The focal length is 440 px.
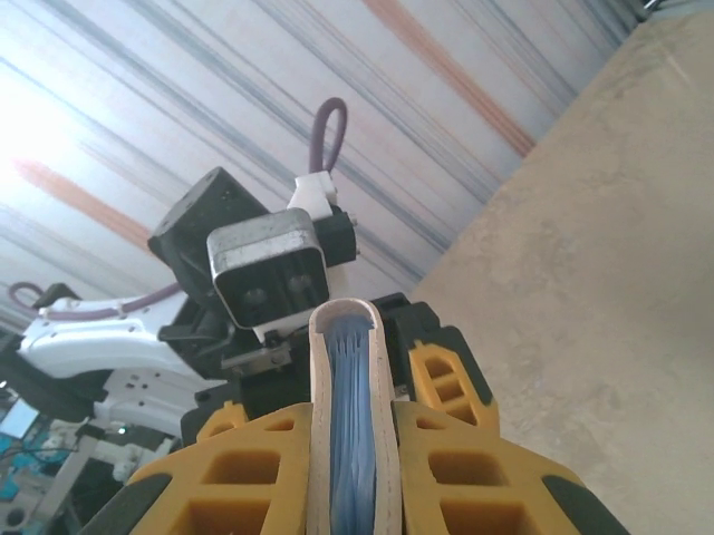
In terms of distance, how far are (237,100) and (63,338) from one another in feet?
1.43

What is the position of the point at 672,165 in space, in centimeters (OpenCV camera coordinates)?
(34.1, -10.7, 46.7)

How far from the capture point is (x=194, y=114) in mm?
669

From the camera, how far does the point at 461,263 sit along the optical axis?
69.0cm

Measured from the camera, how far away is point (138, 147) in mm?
676

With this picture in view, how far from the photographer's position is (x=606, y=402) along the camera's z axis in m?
0.38

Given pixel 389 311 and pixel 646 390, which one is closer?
pixel 389 311

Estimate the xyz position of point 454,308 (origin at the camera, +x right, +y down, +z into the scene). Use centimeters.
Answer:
(14.6, 6.3, 63.8)

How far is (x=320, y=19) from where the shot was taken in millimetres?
644

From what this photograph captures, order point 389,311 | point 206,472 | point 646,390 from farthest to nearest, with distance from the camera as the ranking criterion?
1. point 646,390
2. point 389,311
3. point 206,472

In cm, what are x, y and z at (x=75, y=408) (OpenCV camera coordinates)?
(-27.8, 14.3, 43.3)

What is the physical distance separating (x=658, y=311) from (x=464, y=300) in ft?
0.87

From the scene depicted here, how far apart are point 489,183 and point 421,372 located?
658mm

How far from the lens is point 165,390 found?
0.47m

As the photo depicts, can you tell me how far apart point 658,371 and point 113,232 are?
0.76 m

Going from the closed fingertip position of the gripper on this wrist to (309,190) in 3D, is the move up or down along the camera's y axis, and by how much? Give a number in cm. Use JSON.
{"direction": "up", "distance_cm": 6.6}

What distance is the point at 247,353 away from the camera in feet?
0.70

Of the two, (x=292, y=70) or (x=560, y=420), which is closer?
(x=560, y=420)

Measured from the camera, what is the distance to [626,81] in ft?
2.01

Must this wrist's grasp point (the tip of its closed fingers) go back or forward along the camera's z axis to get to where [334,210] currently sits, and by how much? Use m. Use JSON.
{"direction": "forward", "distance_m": 0.090}

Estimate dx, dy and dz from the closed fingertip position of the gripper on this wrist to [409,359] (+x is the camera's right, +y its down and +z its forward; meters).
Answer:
(0.024, 0.008, 0.101)

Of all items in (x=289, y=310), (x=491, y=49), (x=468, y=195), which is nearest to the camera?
(x=289, y=310)

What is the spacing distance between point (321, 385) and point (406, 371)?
4.87 inches

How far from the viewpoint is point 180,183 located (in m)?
0.70

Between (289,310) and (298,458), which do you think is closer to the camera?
(298,458)

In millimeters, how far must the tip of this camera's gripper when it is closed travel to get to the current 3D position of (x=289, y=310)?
94

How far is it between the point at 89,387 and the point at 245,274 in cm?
37.4
